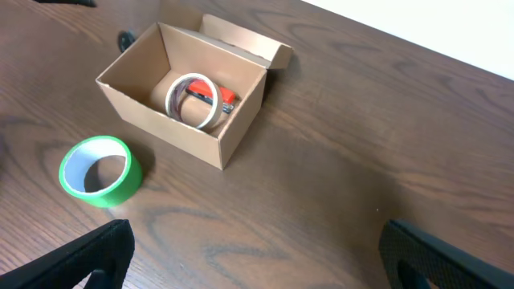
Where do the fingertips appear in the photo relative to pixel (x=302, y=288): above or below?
Above.
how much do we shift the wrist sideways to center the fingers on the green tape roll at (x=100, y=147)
Left by 22.2 centimeters.
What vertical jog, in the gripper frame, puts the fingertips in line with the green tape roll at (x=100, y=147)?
Down by 8.8 centimeters.
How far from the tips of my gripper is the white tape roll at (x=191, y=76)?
35.2 centimeters.
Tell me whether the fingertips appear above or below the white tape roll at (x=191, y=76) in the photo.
Below.
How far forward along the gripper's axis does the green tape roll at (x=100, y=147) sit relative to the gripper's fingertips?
26.2 centimeters.
